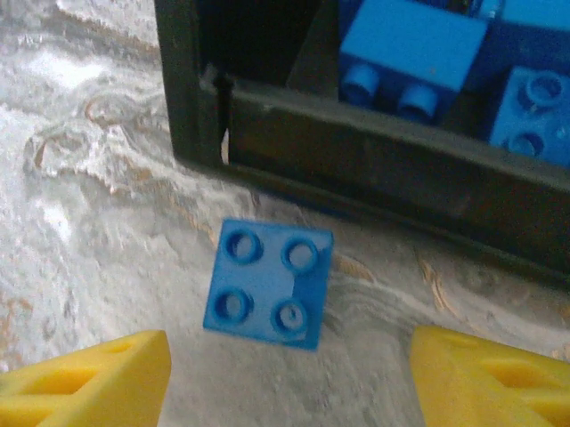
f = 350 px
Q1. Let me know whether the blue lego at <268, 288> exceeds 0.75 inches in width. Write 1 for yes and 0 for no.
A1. 1

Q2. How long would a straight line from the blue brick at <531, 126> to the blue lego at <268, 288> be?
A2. 3.2 inches

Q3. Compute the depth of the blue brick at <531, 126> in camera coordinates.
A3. 3.5 inches

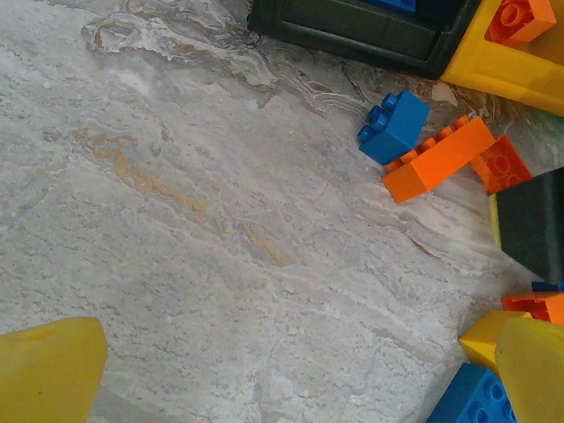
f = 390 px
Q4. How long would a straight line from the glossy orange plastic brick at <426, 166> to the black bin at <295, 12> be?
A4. 4.2 inches

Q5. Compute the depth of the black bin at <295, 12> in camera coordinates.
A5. 8.0 inches

